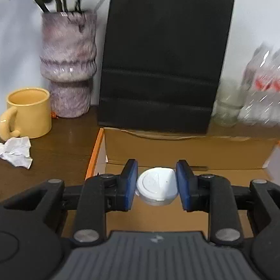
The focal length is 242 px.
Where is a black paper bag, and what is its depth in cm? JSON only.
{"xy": [165, 58], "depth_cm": 49.5}
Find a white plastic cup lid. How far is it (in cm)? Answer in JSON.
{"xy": [157, 186], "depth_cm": 12.8}
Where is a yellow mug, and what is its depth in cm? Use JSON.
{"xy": [28, 112], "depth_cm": 42.0}
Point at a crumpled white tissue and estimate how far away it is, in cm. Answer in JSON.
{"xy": [6, 150], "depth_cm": 36.9}
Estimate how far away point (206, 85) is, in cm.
51.8
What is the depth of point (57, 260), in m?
0.046
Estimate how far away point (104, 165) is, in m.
0.381
